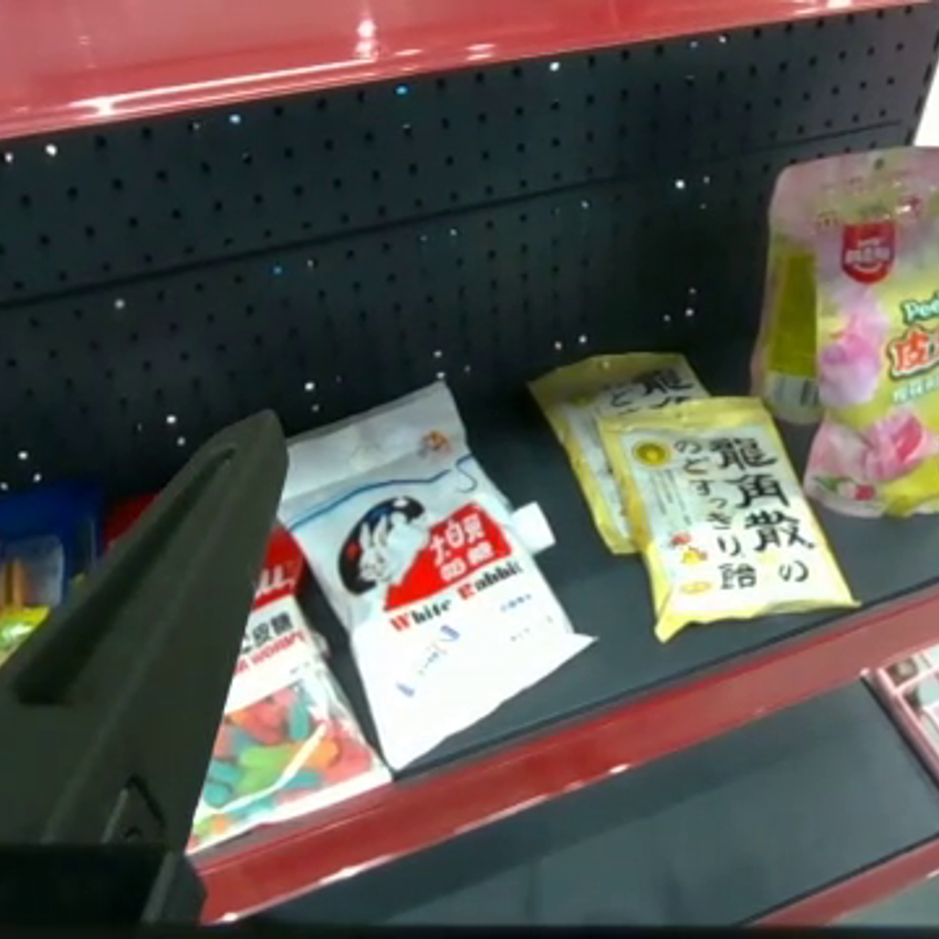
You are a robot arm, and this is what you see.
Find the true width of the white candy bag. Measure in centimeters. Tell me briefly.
Measured across, the white candy bag comes to 12.5 cm.
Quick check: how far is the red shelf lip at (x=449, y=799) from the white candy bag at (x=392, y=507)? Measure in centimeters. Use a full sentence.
In the real scene, the red shelf lip at (x=449, y=799) and the white candy bag at (x=392, y=507) are separated by 17.9 cm, point to point.
